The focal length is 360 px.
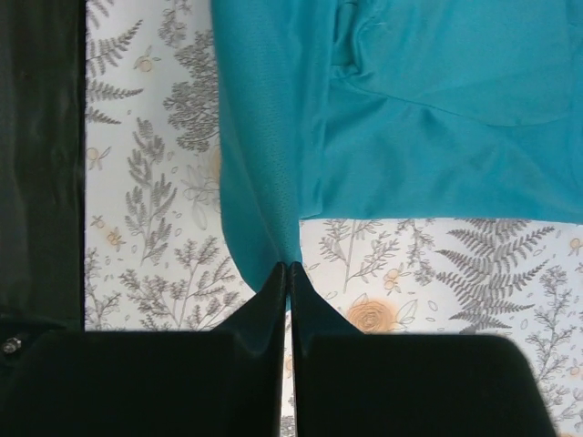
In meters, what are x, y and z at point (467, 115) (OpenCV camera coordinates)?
(0.129, -0.079, 0.260)

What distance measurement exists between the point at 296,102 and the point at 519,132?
0.170 meters

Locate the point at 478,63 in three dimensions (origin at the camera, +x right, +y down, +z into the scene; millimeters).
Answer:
(132, -113, 251)

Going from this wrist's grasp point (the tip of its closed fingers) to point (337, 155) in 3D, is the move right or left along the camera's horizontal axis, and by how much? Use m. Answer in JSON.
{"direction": "right", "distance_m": 0.034}

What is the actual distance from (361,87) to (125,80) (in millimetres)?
161

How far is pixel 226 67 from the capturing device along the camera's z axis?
152 millimetres

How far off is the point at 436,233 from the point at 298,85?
16.0cm

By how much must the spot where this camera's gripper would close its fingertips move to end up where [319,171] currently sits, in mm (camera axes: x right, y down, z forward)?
(21, -56, 109)

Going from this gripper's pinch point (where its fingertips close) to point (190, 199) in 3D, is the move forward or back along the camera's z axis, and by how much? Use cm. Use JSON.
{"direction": "forward", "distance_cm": 11.9}

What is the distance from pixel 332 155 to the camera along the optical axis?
0.843 ft

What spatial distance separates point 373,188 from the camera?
27.0 centimetres

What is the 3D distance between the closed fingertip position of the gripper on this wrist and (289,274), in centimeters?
2.2

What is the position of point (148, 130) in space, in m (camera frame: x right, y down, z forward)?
(-0.102, -0.065, 0.252)

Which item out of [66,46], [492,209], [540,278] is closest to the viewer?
[66,46]

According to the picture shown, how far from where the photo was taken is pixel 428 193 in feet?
0.899

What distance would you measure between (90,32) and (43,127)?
2.88 inches

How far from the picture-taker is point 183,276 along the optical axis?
11.21 inches

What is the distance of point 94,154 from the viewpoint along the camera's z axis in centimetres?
25.4

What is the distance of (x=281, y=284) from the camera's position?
0.377 ft

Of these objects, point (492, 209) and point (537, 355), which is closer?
point (492, 209)

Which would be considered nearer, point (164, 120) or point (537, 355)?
point (164, 120)

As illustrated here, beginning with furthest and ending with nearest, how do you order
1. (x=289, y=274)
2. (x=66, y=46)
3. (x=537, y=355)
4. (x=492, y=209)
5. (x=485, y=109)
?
(x=537, y=355) → (x=492, y=209) → (x=485, y=109) → (x=66, y=46) → (x=289, y=274)

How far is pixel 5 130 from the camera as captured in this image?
0.245 meters

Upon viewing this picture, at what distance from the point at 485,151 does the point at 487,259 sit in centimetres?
9.3

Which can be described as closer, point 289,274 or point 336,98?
point 289,274

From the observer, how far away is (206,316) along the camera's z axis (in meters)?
0.296

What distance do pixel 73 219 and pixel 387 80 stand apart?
0.819 feet
